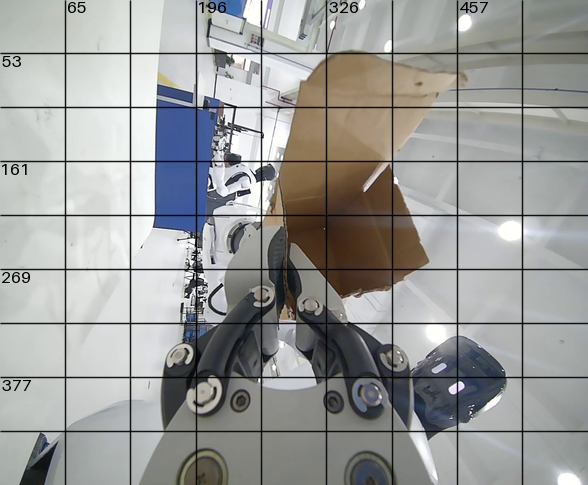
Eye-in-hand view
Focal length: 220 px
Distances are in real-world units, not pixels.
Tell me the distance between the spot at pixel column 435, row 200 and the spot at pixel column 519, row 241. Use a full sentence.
A string stretched from the spot at pixel column 435, row 200 to the spot at pixel column 519, row 241 would measure 1.78 m.
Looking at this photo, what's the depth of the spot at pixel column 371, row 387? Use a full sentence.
Judging by eye, the spot at pixel column 371, row 387 is 0.06 m from the camera.
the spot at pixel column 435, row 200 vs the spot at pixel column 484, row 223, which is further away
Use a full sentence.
As for the spot at pixel column 435, row 200 and the spot at pixel column 484, row 223, the farther away is the spot at pixel column 435, row 200.
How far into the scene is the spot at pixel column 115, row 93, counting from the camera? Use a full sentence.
The spot at pixel column 115, row 93 has a depth from the camera of 0.30 m.
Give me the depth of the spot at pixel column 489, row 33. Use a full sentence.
The range from the camera to the spot at pixel column 489, row 33 is 3.28 m.
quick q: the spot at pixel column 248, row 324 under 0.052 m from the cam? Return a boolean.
False
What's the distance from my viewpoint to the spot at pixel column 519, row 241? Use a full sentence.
The z-distance from the camera to the spot at pixel column 519, row 241 is 3.60 m.
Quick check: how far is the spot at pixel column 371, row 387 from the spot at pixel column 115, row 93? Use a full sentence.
The spot at pixel column 115, row 93 lies at a distance from the spot at pixel column 371, row 387 of about 0.45 m.
